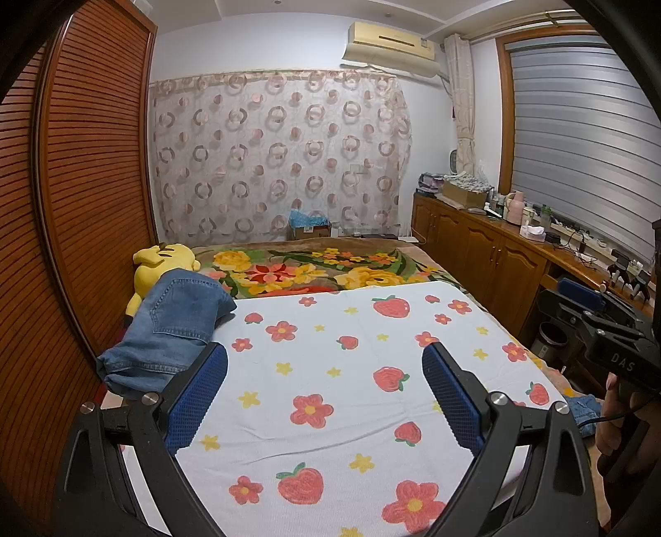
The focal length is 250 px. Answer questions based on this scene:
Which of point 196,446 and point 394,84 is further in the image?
point 394,84

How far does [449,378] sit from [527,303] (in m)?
1.42

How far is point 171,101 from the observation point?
142.0cm

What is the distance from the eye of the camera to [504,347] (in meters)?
0.36

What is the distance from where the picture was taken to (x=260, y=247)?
1.41 metres

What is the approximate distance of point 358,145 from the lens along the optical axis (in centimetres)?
186.2

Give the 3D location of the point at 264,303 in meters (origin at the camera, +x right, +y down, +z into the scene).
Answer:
(-0.114, 0.049, 0.490)

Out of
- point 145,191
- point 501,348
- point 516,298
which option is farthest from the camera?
point 516,298

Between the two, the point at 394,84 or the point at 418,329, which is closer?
the point at 418,329

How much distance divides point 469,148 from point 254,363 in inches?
84.87

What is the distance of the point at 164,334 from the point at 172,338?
0.78 inches

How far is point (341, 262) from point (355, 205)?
985 mm

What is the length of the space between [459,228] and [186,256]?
1.69 metres

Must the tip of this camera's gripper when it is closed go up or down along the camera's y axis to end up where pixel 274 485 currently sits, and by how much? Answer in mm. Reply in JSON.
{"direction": "down", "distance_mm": 173}

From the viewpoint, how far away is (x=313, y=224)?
1.96 m

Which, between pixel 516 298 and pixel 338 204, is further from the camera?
pixel 338 204

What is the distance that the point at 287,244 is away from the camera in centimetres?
146.0

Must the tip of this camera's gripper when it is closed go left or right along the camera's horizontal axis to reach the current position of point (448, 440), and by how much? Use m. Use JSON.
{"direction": "right", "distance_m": 0.148}

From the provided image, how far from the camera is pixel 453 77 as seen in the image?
1475 mm

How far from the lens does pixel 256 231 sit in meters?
2.06

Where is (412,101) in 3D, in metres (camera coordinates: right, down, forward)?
(0.776, -1.524, 1.723)

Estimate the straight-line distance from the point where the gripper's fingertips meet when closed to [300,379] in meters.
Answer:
0.23

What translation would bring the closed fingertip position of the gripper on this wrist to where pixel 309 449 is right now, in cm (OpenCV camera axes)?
(-1.5, 15.2, 10.4)

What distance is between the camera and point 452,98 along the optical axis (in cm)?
160.9

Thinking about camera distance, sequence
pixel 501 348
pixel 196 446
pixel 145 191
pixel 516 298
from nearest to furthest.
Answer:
pixel 196 446 → pixel 501 348 → pixel 145 191 → pixel 516 298

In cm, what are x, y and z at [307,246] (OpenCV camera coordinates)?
(-9.1, -18.1, 144.5)

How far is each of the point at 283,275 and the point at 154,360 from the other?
2.882 ft
